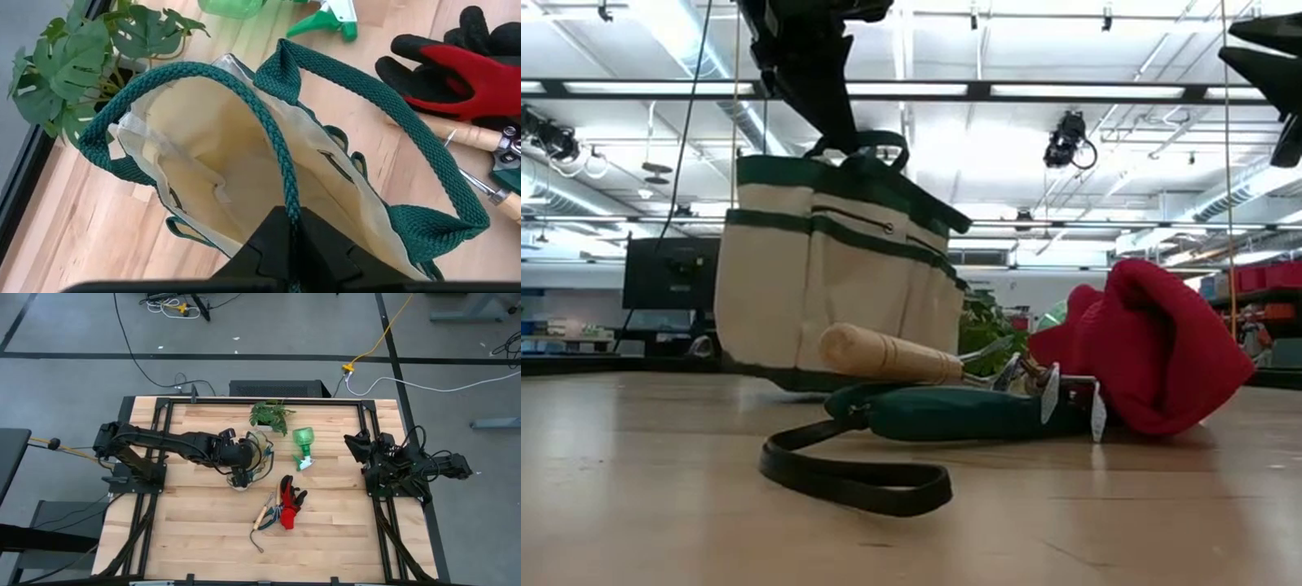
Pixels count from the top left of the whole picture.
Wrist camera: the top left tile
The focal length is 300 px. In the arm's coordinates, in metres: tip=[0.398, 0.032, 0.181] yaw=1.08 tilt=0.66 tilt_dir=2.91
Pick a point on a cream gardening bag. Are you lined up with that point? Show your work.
Cream gardening bag: at (215, 177)
Spot straight below the gripper: (316, 245)
Offset right in the image ≈ -0.038 m
Offset up in the image ≈ 0.025 m
Image right, in the arm's axes = (cos(yaw), sin(yaw)) = (cos(1.08), sin(1.08)) = (0.471, 0.882)
Image up, in the arm's axes = (-sin(yaw), cos(yaw)) = (-0.882, 0.471)
Move = offset right × image right + offset up × image up = -0.038 × (0.471, 0.882) + 0.025 × (-0.882, 0.471) = (-0.040, -0.022) m
New position = tip + move = (0.398, 0.032) + (-0.040, -0.022) = (0.358, 0.010) m
Length of the move = √((-0.040)² + (-0.022)²) = 0.046 m
Lined up (within 0.02 m)? 0.046 ≥ 0.02, so no
